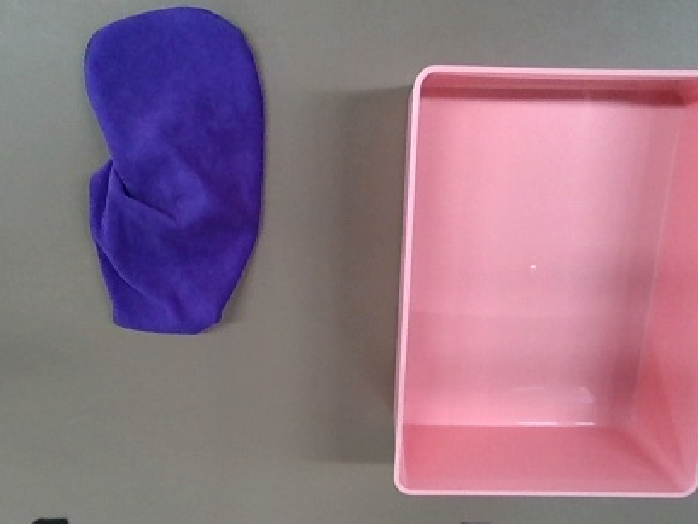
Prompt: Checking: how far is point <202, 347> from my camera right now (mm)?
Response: Somewhere near 587 millimeters.

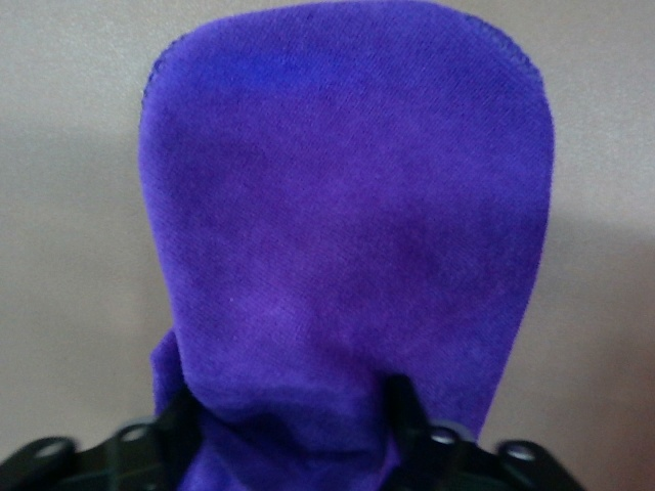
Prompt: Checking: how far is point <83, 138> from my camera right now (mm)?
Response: Somewhere near 140 millimeters.

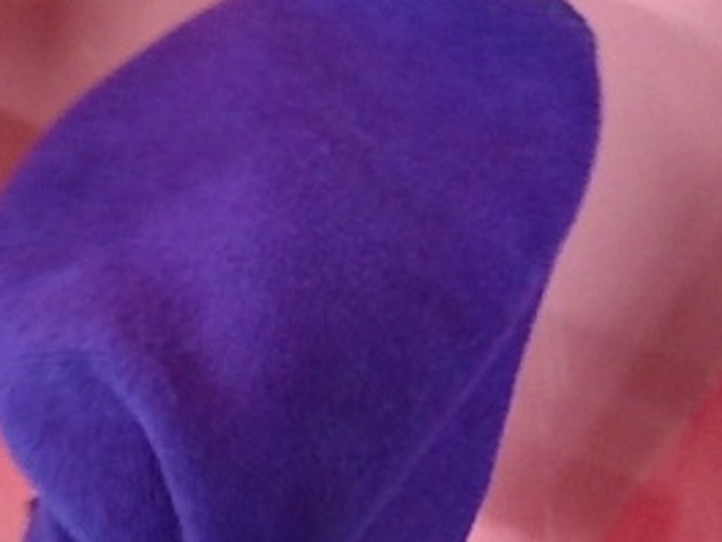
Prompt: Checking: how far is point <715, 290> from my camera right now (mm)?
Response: Somewhere near 285 millimeters.

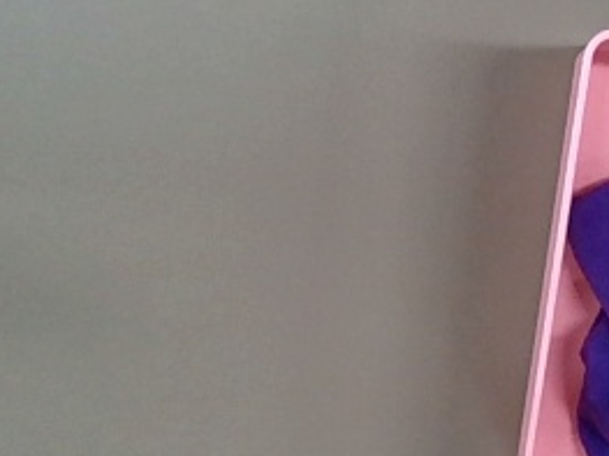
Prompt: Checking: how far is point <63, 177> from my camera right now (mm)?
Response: Somewhere near 617 millimeters.

